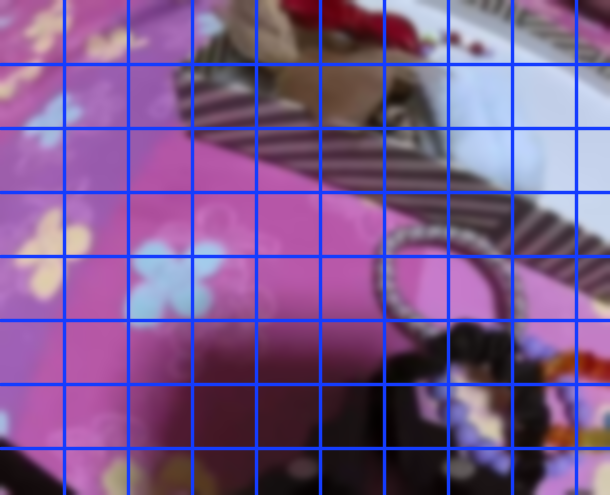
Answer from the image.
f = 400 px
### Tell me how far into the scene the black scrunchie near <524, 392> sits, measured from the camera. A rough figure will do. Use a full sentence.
From the viewpoint of this photo, the black scrunchie near <524, 392> is 11 centimetres away.

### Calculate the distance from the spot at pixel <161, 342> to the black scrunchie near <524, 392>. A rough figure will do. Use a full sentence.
The Euclidean distance from the spot at pixel <161, 342> to the black scrunchie near <524, 392> measures 13 centimetres.

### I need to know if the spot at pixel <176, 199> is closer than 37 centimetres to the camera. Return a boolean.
true

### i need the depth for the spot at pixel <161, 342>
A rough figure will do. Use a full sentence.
The scene depth at the spot at pixel <161, 342> is 13 centimetres.

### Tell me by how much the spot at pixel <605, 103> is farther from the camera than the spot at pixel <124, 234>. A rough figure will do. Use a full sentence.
The camera's distance to the spot at pixel <605, 103> is greater than its distance to the spot at pixel <124, 234> by 10 centimetres.

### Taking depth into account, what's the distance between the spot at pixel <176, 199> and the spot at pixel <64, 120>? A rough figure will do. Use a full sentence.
The spot at pixel <64, 120> lies at a distance from the spot at pixel <176, 199> of about 10 centimetres.

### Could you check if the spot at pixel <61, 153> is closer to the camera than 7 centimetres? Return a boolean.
false

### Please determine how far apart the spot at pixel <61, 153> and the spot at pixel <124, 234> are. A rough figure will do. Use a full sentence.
The 3D distance between the spot at pixel <61, 153> and the spot at pixel <124, 234> comes to 7 centimetres.

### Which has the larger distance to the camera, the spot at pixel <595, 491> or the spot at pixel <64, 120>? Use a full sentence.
Given the spot at pixel <595, 491> and the spot at pixel <64, 120>, the farther one from the lens is the spot at pixel <64, 120>.

